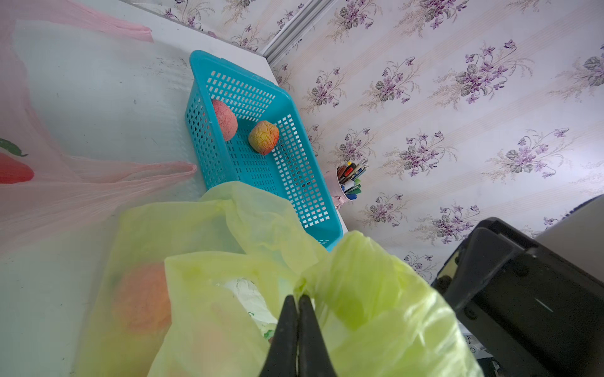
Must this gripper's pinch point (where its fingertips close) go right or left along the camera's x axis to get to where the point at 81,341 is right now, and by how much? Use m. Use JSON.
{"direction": "left", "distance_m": 0.205}

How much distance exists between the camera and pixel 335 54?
695 millimetres

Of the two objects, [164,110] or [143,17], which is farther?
[143,17]

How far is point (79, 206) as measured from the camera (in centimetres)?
23.2

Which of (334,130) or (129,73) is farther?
(334,130)

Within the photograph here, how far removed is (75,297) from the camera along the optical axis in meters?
0.206

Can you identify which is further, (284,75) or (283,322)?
(284,75)

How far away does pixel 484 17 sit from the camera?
52.4cm

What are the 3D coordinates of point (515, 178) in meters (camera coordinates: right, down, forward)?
(0.589, -0.020, 0.574)

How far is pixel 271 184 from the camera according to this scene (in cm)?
49.7

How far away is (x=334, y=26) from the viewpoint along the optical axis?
0.675 metres

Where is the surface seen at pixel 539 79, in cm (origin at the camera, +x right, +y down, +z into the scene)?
(58.2, -24.1, 51.0)

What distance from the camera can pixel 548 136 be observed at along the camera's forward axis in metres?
0.527

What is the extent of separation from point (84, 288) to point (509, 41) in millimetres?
900

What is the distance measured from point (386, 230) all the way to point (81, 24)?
868 mm

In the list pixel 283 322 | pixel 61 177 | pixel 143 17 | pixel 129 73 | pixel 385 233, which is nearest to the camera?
pixel 283 322

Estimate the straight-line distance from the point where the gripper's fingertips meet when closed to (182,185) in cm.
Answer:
30.1

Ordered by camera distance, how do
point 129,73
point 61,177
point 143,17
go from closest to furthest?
point 61,177, point 129,73, point 143,17

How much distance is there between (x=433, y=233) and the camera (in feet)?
2.310

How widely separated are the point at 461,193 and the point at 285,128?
1.839 feet

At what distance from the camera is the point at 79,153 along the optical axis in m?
0.249

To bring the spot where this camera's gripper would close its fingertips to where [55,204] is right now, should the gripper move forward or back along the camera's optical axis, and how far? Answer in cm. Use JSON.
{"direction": "forward", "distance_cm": 12.2}

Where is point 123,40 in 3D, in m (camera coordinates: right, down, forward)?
(-0.285, -0.222, 0.344)

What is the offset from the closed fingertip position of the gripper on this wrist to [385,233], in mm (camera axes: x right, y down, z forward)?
(319, 112, 680)

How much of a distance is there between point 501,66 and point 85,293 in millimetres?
884

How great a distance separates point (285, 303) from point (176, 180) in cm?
30.3

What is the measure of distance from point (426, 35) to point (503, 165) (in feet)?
1.300
